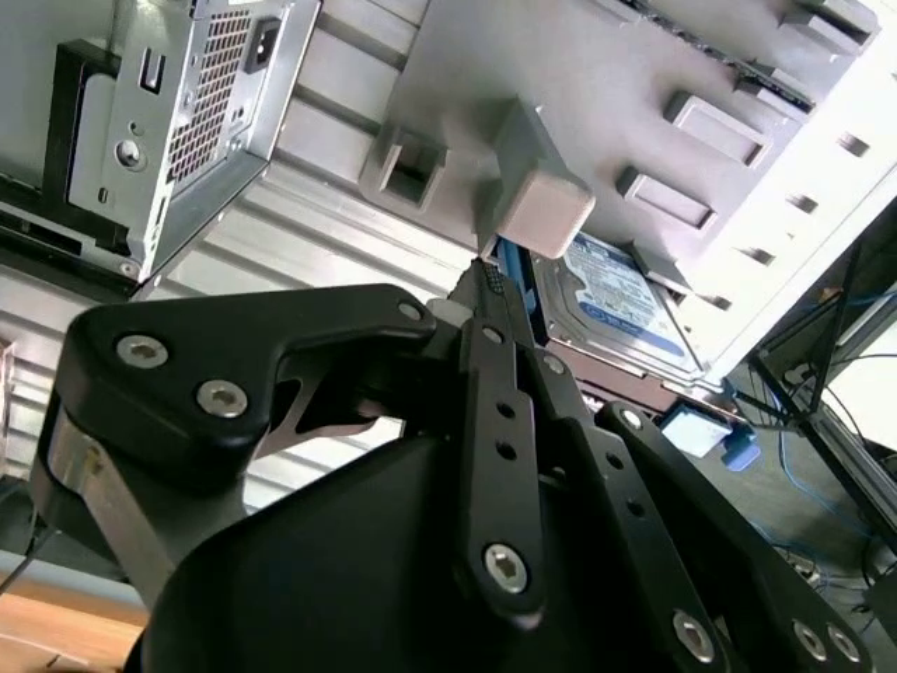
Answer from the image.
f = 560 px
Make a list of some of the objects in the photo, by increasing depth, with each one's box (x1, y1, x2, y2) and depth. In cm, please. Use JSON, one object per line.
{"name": "black metal frame", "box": [32, 262, 873, 673], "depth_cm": 7.0}
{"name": "black metal frame", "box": [0, 41, 216, 303], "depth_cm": 18.4}
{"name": "silver hard drive", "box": [533, 233, 704, 387], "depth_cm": 26.2}
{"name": "black metal frame", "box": [737, 237, 897, 552], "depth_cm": 104.5}
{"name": "blue cable", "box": [748, 520, 831, 594], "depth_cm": 181.5}

